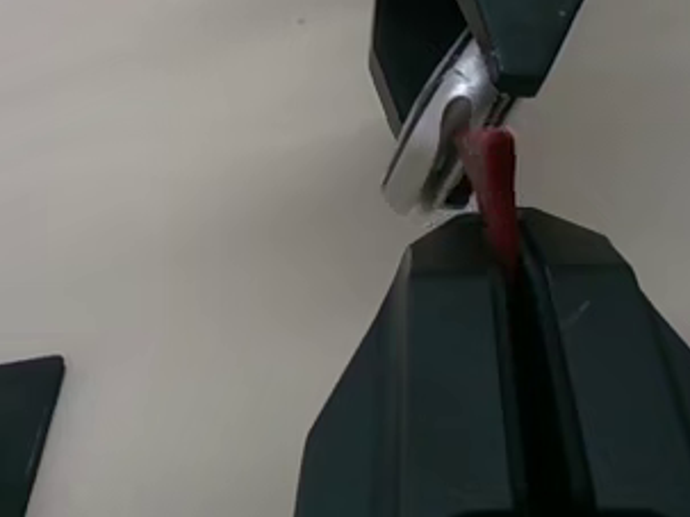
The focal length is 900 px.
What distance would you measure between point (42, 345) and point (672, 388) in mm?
217

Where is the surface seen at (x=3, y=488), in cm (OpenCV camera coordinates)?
(-8.1, 5.4, 22.8)

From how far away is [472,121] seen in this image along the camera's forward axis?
0.341 ft

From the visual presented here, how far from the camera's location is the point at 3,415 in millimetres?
242

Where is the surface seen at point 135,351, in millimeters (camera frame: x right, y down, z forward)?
(-54, 24, 241)

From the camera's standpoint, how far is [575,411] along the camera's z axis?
6.5 cm

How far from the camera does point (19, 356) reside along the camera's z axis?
25.7 centimetres

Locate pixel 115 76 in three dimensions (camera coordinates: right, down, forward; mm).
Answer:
(-80, -64, 316)

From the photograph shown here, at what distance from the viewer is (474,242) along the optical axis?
85mm

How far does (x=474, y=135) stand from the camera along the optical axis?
94 mm

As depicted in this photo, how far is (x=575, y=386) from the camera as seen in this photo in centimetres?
6.7

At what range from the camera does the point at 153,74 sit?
12.13 inches

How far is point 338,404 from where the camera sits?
0.071 m
